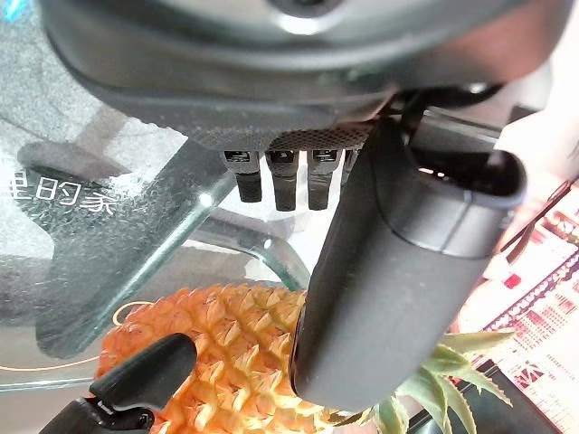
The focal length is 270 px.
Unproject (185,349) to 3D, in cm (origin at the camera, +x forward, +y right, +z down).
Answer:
(12.6, -5.4, 5.6)

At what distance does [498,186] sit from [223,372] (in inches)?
5.43

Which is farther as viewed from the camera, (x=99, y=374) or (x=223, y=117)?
(x=99, y=374)

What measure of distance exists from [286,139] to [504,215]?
0.07 metres

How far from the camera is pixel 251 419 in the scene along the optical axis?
5.10 inches

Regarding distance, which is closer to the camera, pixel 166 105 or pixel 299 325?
pixel 166 105

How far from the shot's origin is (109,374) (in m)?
0.11

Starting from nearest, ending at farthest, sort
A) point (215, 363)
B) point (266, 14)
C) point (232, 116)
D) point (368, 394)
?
point (266, 14), point (232, 116), point (368, 394), point (215, 363)

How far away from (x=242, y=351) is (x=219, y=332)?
0.02m

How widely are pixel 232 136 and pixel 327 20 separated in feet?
0.20

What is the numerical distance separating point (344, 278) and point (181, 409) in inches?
4.47

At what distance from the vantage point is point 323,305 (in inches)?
2.86

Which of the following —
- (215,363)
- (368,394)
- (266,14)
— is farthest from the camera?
(215,363)

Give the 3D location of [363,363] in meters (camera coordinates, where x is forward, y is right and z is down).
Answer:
(0.074, 0.017, 0.036)

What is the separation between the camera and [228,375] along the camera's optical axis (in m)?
0.14

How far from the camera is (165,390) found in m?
0.12

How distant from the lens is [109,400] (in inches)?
3.98

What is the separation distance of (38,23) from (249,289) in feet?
0.65

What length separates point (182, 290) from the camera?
17.9 cm

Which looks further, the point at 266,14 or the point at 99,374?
the point at 99,374

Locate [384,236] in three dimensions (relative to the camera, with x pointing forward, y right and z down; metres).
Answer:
(0.055, 0.017, 0.001)

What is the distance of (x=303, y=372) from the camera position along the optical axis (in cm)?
8.6

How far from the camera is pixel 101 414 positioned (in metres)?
0.10
